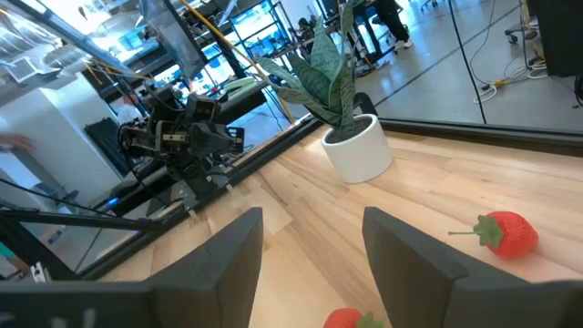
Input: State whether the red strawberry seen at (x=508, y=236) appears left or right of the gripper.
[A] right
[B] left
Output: A
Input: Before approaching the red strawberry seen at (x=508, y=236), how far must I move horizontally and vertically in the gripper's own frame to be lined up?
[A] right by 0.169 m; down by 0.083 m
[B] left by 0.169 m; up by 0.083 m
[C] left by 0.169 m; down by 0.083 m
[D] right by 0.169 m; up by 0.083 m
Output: A
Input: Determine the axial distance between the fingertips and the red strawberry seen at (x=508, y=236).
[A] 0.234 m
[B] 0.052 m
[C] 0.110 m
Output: C
